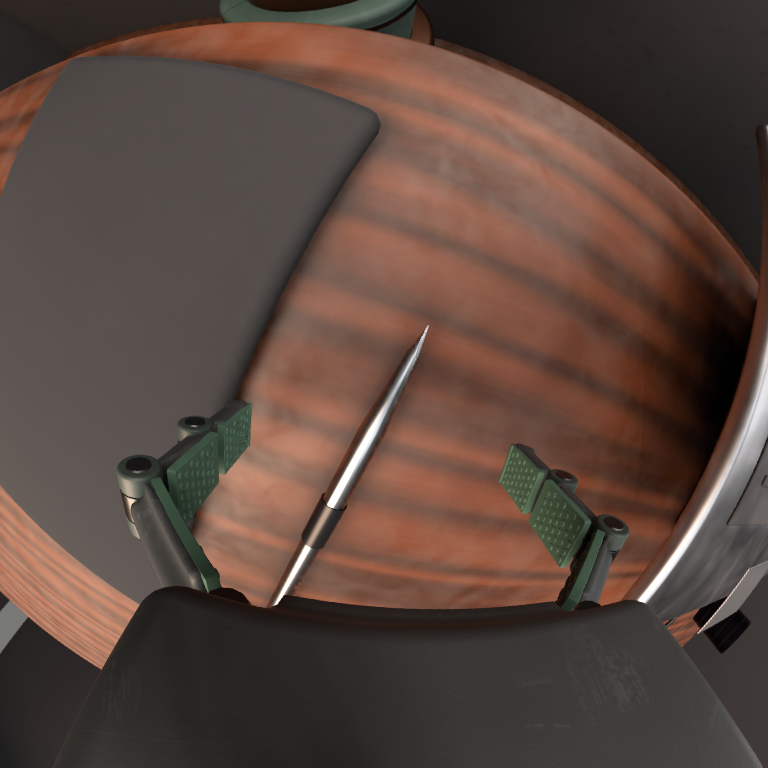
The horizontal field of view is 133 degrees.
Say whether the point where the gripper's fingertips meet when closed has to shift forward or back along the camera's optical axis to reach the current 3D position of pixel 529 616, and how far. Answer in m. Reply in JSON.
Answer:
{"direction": "back", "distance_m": 0.122}

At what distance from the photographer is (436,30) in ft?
2.063

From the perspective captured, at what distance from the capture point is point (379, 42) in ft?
0.460

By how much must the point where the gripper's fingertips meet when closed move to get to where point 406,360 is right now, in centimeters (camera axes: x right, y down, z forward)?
(1.3, -4.6, 1.7)

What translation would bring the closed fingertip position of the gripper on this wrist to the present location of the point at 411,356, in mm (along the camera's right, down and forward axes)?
(16, -48, 16)

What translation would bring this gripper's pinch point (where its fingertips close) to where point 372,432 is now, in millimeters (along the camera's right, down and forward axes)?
(-6, -4, 22)

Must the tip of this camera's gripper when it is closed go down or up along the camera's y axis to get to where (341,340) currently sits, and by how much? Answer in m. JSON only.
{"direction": "up", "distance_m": 0.058}

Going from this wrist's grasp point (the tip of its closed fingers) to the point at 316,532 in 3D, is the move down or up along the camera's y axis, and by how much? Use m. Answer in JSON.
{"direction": "down", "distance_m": 0.068}

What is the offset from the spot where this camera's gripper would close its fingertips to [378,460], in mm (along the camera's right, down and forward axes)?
(-3, 18, 47)

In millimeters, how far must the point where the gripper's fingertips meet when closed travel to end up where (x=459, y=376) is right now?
70

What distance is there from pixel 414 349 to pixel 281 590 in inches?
8.56

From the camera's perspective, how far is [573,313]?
195 mm

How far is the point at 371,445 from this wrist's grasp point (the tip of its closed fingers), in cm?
2.6

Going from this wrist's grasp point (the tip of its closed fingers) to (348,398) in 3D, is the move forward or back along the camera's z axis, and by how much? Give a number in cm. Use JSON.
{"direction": "forward", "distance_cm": 3.5}

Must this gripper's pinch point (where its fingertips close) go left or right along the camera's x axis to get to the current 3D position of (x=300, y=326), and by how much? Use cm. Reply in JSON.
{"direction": "left", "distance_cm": 4.9}

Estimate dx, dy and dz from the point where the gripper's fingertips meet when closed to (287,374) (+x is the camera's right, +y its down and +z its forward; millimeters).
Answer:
(-59, -38, 30)

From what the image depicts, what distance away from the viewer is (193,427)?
0.381 ft

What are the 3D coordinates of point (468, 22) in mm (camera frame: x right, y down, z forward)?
(262, -1120, 553)
